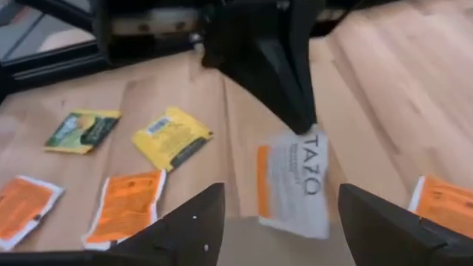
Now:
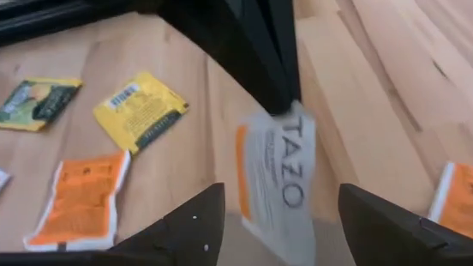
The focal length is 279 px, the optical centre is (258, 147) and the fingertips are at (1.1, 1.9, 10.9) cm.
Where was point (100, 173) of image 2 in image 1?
[143, 186]
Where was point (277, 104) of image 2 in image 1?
[300, 126]
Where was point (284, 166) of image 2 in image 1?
[305, 167]
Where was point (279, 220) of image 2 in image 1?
[301, 208]
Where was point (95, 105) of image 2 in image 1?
[133, 133]
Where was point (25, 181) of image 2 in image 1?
[76, 194]
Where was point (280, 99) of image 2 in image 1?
[302, 123]
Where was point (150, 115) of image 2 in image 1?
[181, 141]
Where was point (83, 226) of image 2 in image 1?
[131, 228]
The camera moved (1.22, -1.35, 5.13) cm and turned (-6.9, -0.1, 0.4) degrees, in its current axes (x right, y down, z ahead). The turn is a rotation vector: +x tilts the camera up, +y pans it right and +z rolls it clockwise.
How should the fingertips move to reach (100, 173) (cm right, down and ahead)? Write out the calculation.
Same point in image 1: (143, 186)
Lens distortion: small
Corrected for the turn = (143, 186) rotated by (6.9, 0.1, -0.4) degrees = (145, 153)
Shift in x = 145 - 100 = 45 px
Pixels from centre = 145 - 258 = -113 px
Depth = (focal length · move right - pixels from centre · move ahead) / shift = (279 · 1.22 - (-113) · 5.13) / 45 = (340.38 - (-579.69)) / 45 = 920.07 / 45 = 20.4 cm
Right of the camera = (x - centre x) · depth / focal length = (100 - 258) · 20.4 / 279 = -11.6 cm
Down from the camera = (y - centre y) · depth / focal length = (173 - 147) · 20.4 / 279 = 1.9 cm
Offset = (right, down, depth) - fingertips = (-11.6, 1.9, 20.4) - (1.1, 1.9, 10.9) = (-12.7, 0.0, 9.5) cm
Would the fingertips close on that exact spot? no
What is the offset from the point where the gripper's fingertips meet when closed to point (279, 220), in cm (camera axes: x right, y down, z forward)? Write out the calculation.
Same point in image 1: (301, 208)
Lens distortion: small
Corrected for the turn = (301, 208) rotated by (6.9, 0.1, -0.4) degrees = (301, 173)
Shift in y = 173 - 220 = -47 px
Pixels from centre = 173 - 147 = 26 px
Depth = (focal length · move down - pixels from centre · move ahead) / shift = (279 · (-1.35) - 26 · 5.13) / (-47) = (-376.65 - 133.38) / (-47) = -510.03 / (-47) = 10.9 cm
Right of the camera = (x - centre x) · depth / focal length = (279 - 258) · 10.9 / 279 = 0.8 cm
Down from the camera = (y - centre y) · depth / focal length = (220 - 147) · 10.9 / 279 = 2.9 cm
Offset = (right, down, depth) - fingertips = (0.8, 2.9, 10.9) - (1.1, 1.9, 10.9) = (-0.3, 1.0, 0.0) cm
Would the fingertips close on that exact spot? yes
